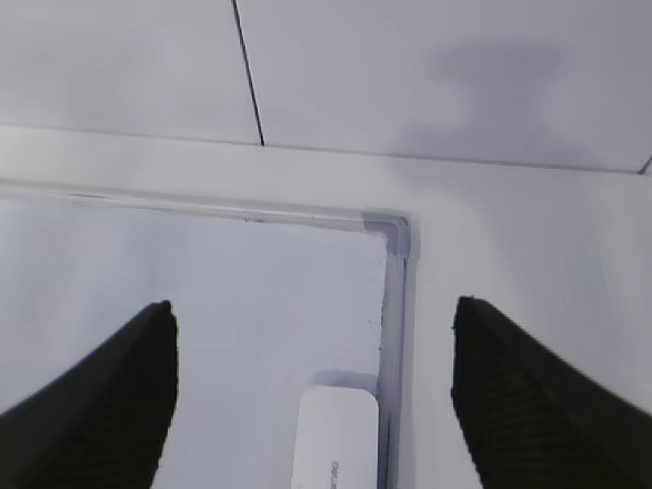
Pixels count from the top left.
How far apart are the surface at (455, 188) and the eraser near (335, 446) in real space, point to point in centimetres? 28.9 cm.
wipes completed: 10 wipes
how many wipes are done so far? 10 wipes
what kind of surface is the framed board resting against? It's against a plain, pale, smooth surface.
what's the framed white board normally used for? It's normally used for writing on with dry-erase markers and wiping clean.
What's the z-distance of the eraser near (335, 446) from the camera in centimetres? 41.5 cm.
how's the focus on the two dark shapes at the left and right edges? They're dark and look soft and blurry.
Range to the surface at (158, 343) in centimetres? 10.7 cm.
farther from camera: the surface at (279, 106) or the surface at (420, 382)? The surface at (279, 106).
